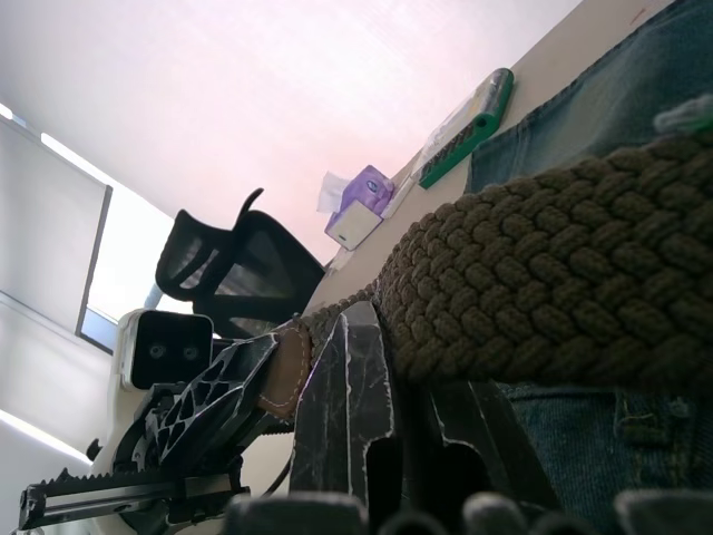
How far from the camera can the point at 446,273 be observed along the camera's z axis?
0.227 ft

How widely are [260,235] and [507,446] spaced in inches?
40.14

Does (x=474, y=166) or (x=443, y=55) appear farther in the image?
(x=443, y=55)

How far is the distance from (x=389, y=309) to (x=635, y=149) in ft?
0.148

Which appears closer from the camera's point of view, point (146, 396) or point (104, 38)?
point (146, 396)

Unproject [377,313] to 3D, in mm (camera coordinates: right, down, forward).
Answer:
(4, 9, 84)

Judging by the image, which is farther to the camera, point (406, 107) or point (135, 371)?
point (406, 107)

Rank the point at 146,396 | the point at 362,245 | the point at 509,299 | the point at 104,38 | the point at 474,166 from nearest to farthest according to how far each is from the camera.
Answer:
the point at 509,299 → the point at 146,396 → the point at 474,166 → the point at 362,245 → the point at 104,38

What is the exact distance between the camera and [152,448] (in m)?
0.167

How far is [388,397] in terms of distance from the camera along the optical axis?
0.063 meters

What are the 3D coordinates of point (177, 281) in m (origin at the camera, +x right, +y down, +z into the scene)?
(-0.463, 0.044, 1.132)

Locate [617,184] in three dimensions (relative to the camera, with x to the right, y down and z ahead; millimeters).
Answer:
(37, -11, 61)

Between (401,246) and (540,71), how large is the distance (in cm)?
51.3

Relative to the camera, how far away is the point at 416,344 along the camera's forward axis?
68mm

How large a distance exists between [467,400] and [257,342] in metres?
0.092

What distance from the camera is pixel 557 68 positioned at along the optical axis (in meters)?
0.463

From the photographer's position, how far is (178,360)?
221 mm

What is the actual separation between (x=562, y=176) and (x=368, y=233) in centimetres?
68.3

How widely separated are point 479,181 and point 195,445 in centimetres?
37.4

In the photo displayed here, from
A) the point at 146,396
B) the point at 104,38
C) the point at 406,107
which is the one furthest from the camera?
the point at 104,38

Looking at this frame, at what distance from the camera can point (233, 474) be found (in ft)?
0.557

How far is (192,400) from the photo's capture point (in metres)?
0.157

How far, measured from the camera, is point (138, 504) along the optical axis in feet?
0.501
